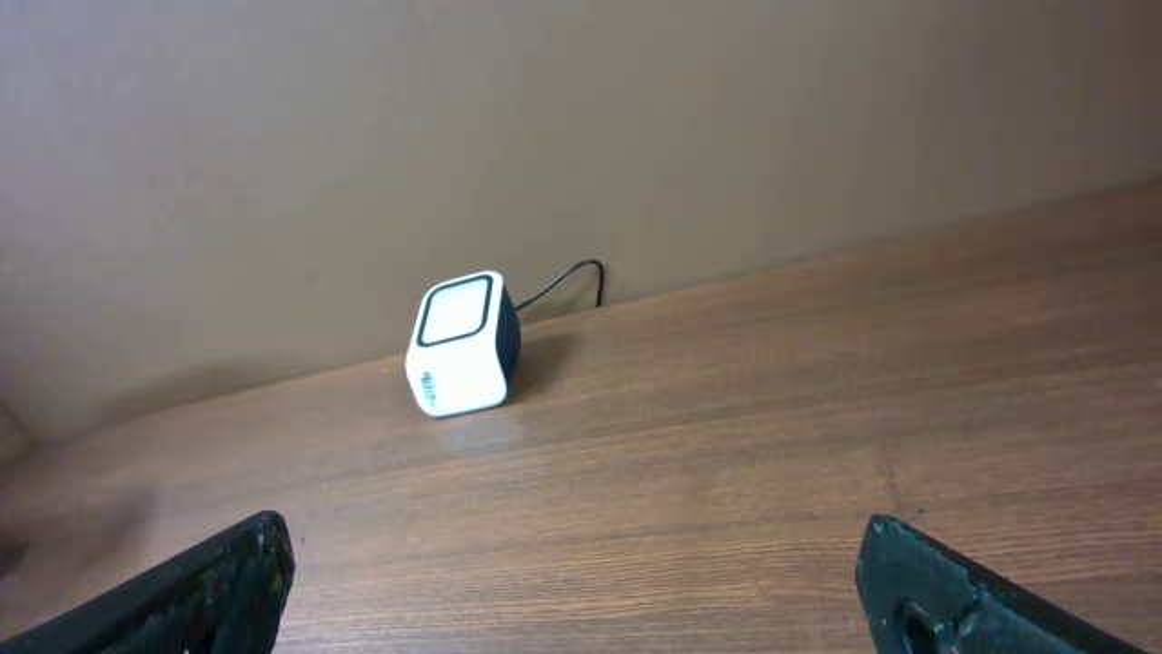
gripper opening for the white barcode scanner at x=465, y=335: 107 mm.
